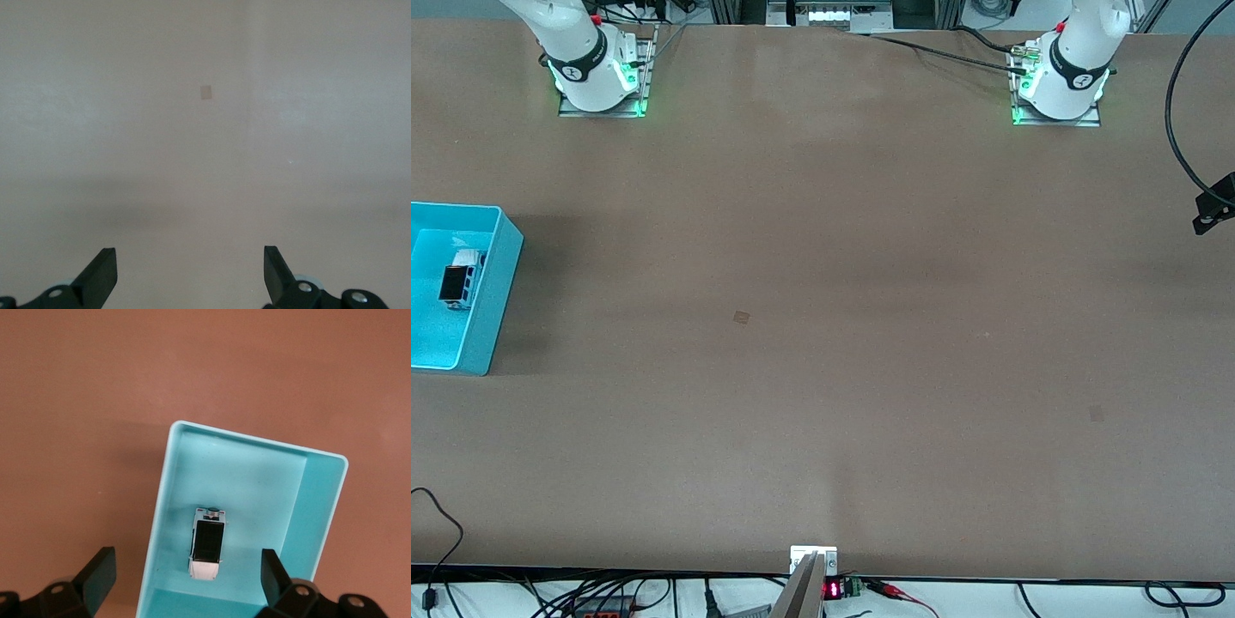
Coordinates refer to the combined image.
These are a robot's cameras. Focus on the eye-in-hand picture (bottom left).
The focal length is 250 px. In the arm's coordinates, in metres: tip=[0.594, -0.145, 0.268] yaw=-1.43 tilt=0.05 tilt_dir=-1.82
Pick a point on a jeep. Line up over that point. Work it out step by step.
Jeep: at (207, 544)
Going straight down, the gripper lands at: (192, 479)
Error right in the picture ~ 0.022 m
Error up in the picture ~ -0.096 m
Picture right, in the arm's axes = (cos(yaw), sin(yaw)) = (cos(-1.43), sin(-1.43)) = (0.140, -0.990)
Picture up, in the arm's axes = (-sin(yaw), cos(yaw)) = (0.990, 0.140)
Move = error right * picture right + error up * picture up = 0.022 * (0.140, -0.990) + (-0.096) * (0.990, 0.140) = (-0.092, -0.035) m
Goal = tip + move = (0.594, -0.145) + (-0.092, -0.035) = (0.502, -0.180) m
Distance to move = sqrt((-0.092)**2 + (-0.035)**2) = 0.098 m
Lined up before moving (within 0.02 m)? 0.098 >= 0.02, so no
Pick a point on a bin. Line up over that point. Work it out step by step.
Bin: at (318, 522)
Going straight down, the gripper lands at: (192, 479)
Error right in the picture ~ 0.185 m
Error up in the picture ~ -0.055 m
Picture right, in the arm's axes = (cos(yaw), sin(yaw)) = (cos(-1.43), sin(-1.43)) = (0.140, -0.990)
Picture up, in the arm's axes = (-sin(yaw), cos(yaw)) = (0.990, 0.140)
Move = error right * picture right + error up * picture up = 0.185 * (0.140, -0.990) + (-0.055) * (0.990, 0.140) = (-0.029, -0.191) m
Goal = tip + move = (0.594, -0.145) + (-0.029, -0.191) = (0.565, -0.336) m
Distance to move = sqrt((-0.029)**2 + (-0.191)**2) = 0.193 m
Lined up before moving (within 0.02 m)? 0.193 >= 0.02, so no
